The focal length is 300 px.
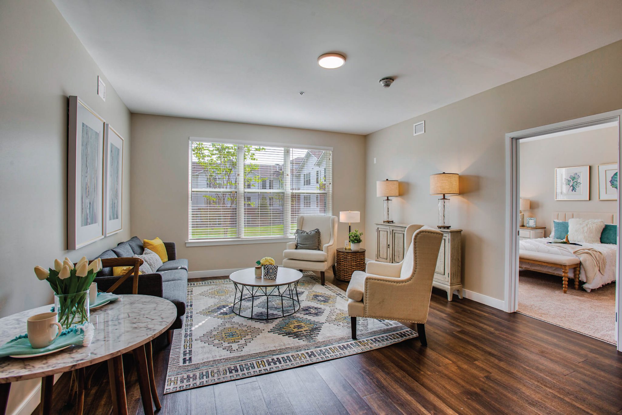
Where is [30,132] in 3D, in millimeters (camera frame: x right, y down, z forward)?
(-1700, -454, 1829)

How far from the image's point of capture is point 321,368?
2.27 meters

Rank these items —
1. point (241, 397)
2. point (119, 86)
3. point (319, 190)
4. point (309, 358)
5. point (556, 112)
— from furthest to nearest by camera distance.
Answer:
1. point (319, 190)
2. point (119, 86)
3. point (556, 112)
4. point (309, 358)
5. point (241, 397)

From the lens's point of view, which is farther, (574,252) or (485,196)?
(574,252)

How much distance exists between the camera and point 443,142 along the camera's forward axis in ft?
14.1

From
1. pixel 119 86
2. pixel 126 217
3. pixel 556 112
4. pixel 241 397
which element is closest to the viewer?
pixel 241 397

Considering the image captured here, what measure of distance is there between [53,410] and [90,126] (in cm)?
217

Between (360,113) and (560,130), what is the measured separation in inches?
97.1

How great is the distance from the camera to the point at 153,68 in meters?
3.07

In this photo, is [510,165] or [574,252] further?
[574,252]

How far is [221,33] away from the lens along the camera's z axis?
2.44m

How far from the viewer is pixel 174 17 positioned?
2.22 metres

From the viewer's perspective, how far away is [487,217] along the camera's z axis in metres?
3.69

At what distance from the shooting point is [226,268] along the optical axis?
5141 millimetres

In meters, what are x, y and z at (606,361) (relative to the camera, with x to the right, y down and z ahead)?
(2.33, 1.22, 2.38)

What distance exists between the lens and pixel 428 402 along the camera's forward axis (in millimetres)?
1891

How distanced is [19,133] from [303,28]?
6.51 ft

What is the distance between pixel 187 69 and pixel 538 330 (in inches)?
173

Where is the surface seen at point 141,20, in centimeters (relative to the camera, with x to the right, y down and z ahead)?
(-128, -141, 227)

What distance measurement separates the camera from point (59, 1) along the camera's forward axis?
208 cm

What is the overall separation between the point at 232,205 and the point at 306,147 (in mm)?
1739

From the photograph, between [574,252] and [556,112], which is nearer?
[556,112]

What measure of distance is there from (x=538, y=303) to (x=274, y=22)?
14.2 feet
